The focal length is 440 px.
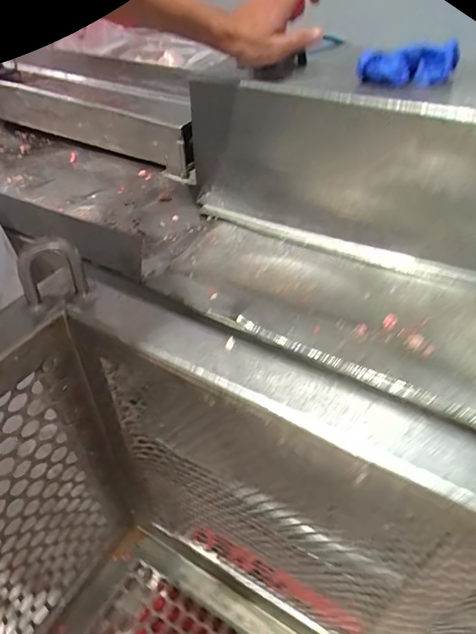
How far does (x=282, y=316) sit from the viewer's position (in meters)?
0.565

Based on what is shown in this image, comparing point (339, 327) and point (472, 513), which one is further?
point (339, 327)

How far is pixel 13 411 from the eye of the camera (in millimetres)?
523

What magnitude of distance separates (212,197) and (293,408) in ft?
1.489

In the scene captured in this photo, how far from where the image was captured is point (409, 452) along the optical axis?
383 mm

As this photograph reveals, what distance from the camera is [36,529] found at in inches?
26.08

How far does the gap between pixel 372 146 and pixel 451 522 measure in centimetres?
46.4

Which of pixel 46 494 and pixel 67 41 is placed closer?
pixel 46 494

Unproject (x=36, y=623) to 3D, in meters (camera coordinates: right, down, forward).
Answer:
(-0.341, 0.520, 0.739)

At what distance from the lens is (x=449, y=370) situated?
0.498 metres

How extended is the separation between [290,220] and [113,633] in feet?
2.690

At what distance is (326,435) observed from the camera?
40.3 cm

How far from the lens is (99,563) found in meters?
0.862

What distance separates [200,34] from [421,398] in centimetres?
51.5

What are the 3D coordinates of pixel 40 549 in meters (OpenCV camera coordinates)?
(-0.317, 0.374, 0.701)

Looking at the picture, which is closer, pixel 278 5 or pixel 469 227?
pixel 278 5

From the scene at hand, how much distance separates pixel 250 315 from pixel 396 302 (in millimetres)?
213

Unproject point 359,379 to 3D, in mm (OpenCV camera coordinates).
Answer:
(140, 72, 500)

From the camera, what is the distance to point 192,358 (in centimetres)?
45.6

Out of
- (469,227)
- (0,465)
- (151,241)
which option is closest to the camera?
(0,465)

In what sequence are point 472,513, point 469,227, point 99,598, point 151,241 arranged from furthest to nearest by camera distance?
point 99,598 > point 151,241 > point 469,227 > point 472,513

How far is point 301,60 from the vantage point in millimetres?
664

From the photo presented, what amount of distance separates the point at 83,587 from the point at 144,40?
1632mm
